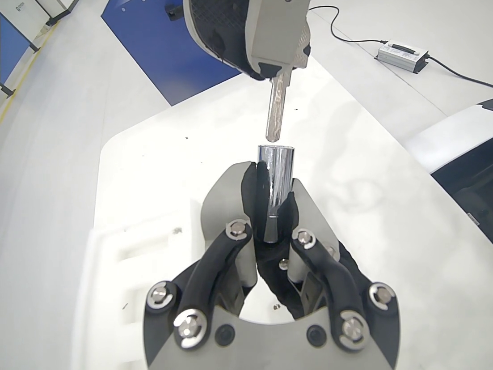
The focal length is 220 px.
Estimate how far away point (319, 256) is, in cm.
8.1
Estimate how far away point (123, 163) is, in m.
0.498
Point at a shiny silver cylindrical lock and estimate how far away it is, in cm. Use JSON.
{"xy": [277, 160], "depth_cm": 10.4}
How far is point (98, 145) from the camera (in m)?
1.566
